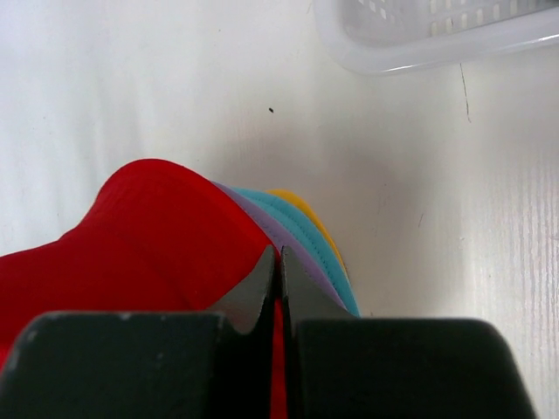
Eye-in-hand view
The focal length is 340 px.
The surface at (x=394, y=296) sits 28.1 centimeters from the camera.
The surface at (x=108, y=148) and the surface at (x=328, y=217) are 32.6 centimeters apart.
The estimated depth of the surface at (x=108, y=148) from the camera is 46.0 centimeters.
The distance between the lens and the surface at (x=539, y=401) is 23.5 centimeters.
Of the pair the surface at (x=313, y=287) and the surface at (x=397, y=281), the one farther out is the surface at (x=397, y=281).
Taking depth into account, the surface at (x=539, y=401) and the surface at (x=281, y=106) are 30.7 centimeters apart.
